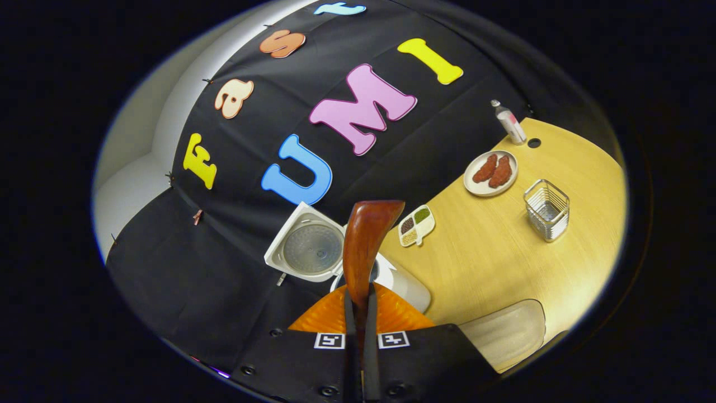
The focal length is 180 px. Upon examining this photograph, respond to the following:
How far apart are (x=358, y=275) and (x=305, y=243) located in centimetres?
44.0

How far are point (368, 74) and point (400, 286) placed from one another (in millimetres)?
791

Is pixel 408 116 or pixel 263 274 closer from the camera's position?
pixel 408 116

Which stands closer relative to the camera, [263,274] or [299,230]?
[299,230]

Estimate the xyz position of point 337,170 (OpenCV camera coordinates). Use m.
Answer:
(-0.096, -0.173, 0.761)

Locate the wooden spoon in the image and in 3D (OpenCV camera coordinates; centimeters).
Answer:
[366,240], at (0.4, 2.3, 10.3)

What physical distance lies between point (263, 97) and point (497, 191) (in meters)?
0.979

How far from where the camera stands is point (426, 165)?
0.725 metres

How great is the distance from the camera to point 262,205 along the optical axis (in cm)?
85.1

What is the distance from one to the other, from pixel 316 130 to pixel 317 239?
49.2 cm

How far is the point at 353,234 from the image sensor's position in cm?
10.3

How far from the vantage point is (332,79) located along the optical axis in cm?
54.0

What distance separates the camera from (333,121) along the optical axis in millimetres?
644

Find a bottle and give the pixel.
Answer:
(508, 122)

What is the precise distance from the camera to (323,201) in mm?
843

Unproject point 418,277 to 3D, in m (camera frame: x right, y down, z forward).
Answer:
(0.178, 0.248, 0.486)

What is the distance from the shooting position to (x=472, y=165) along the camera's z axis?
54.7cm

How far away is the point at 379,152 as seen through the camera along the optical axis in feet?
2.329

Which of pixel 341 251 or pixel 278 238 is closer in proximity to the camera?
pixel 278 238
